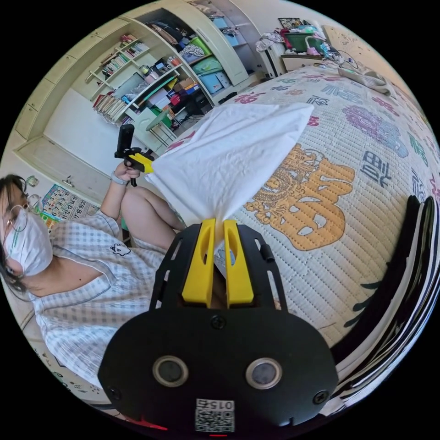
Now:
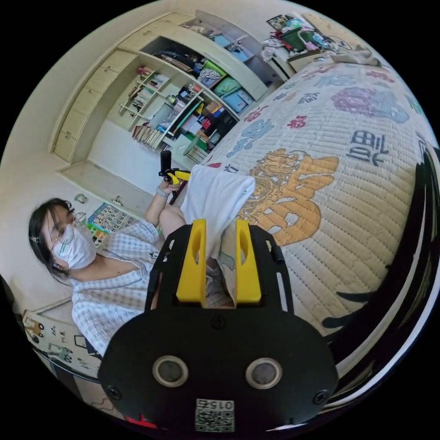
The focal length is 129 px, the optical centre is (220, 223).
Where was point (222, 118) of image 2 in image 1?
[195, 96]
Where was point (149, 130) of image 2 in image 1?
[113, 100]
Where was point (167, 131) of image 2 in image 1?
[132, 103]
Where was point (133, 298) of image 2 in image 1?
[106, 311]
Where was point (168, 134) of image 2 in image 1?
[132, 106]
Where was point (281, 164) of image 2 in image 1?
[299, 159]
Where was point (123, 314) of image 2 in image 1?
[102, 335]
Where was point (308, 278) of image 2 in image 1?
[341, 276]
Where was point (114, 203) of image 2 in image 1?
[65, 184]
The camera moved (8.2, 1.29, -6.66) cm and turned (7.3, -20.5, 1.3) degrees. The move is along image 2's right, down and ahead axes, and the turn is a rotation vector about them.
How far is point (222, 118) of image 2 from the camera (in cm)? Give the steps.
In image 1: (195, 96)
Lens distortion: too large to triangulate
Depth ≈ 160.3 cm
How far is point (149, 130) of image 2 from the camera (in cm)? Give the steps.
In image 1: (113, 100)
Lens distortion: too large to triangulate
Depth ≈ 149.9 cm
